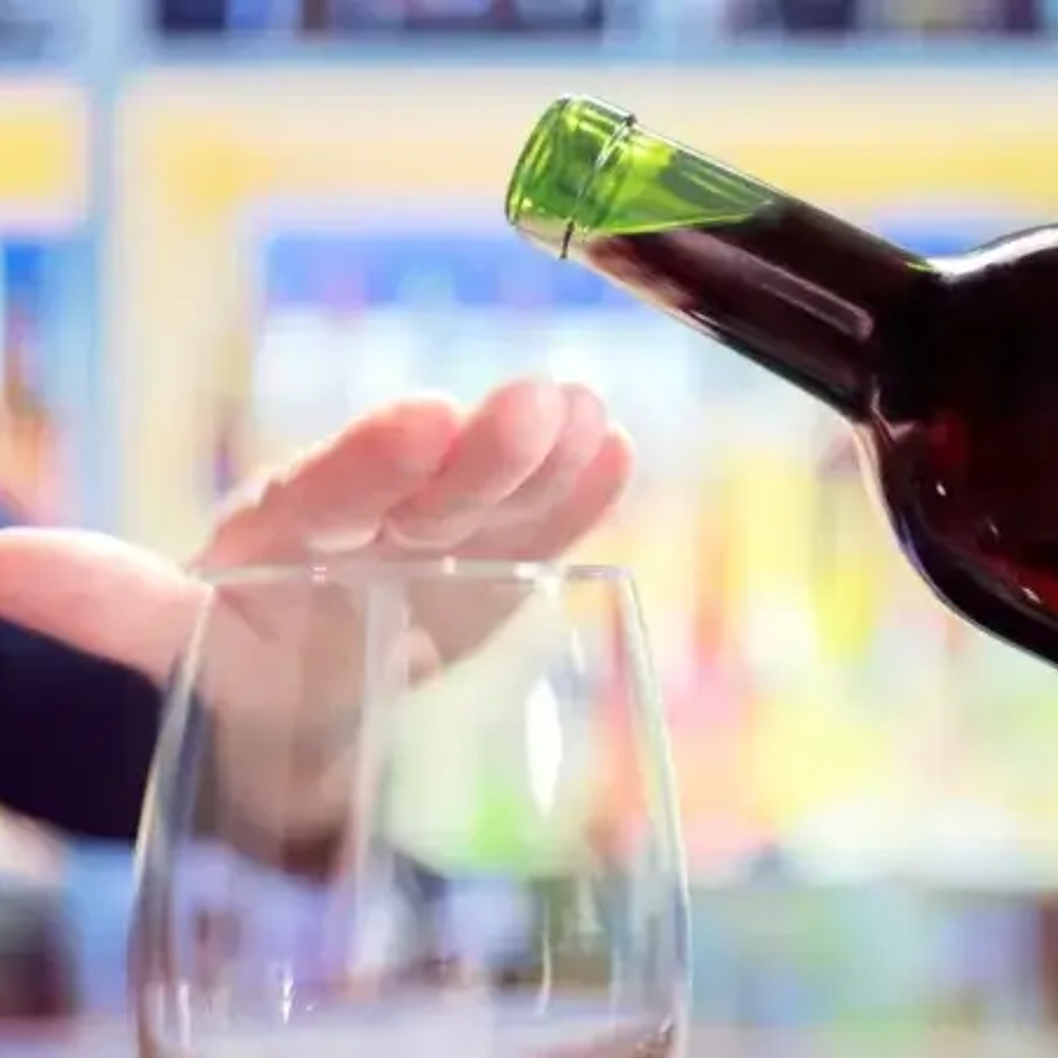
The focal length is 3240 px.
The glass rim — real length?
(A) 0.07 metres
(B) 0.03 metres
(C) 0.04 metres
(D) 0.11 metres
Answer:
A
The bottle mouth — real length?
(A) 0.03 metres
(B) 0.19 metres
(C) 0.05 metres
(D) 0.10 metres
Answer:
A
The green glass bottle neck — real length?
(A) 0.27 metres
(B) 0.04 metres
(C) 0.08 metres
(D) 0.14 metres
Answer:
C
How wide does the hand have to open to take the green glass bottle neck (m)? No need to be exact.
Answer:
0.03 metres.
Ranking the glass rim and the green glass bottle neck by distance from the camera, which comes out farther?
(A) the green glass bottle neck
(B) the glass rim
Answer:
A
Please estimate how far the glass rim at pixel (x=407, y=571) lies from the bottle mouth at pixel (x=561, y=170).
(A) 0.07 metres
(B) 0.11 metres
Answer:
B
